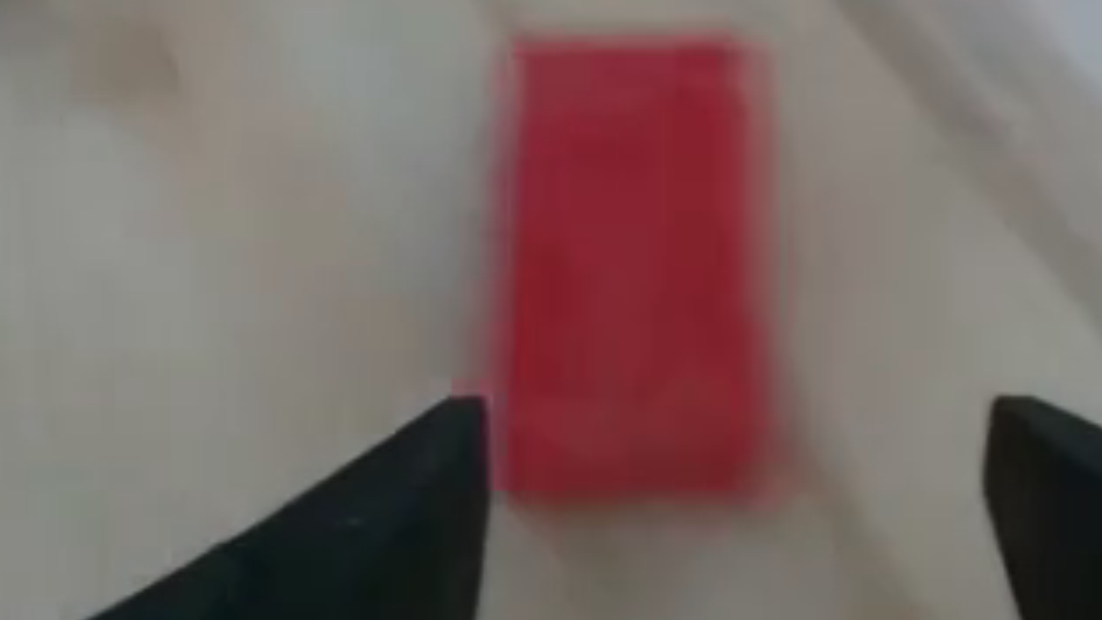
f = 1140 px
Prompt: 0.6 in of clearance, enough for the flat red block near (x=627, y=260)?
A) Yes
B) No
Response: B)

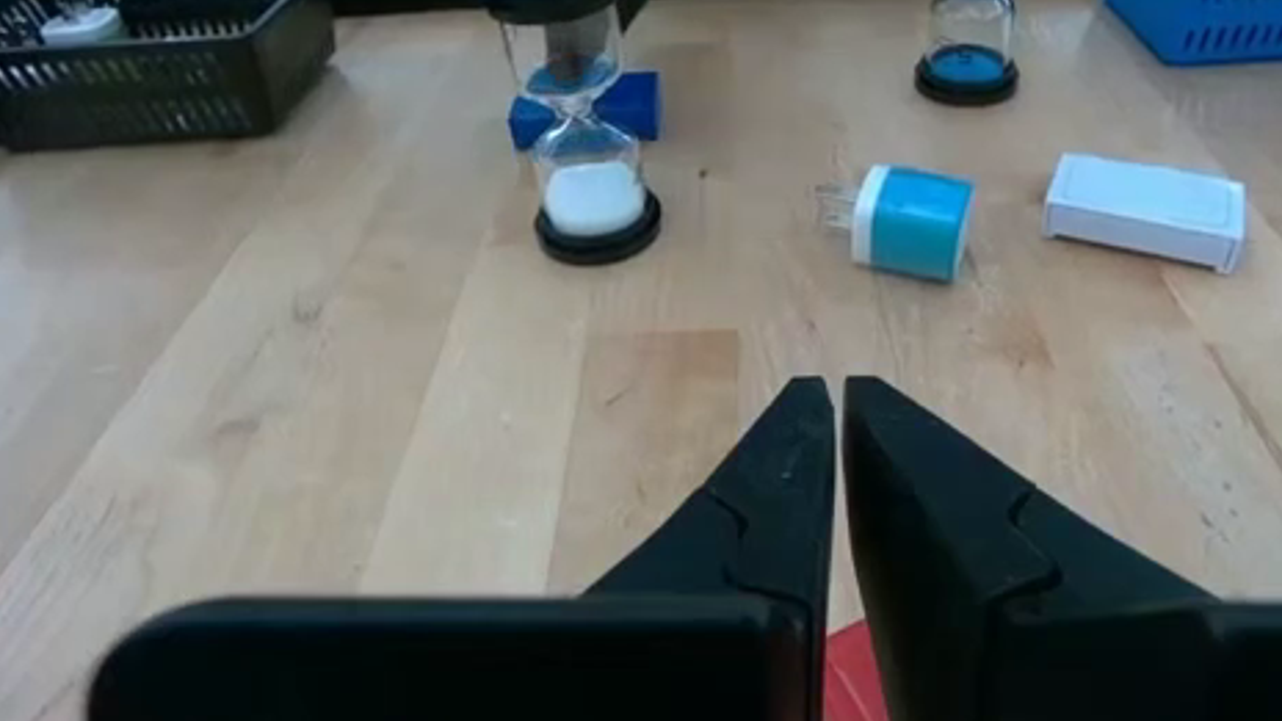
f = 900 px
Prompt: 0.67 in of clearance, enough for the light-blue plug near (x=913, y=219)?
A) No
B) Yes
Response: A)

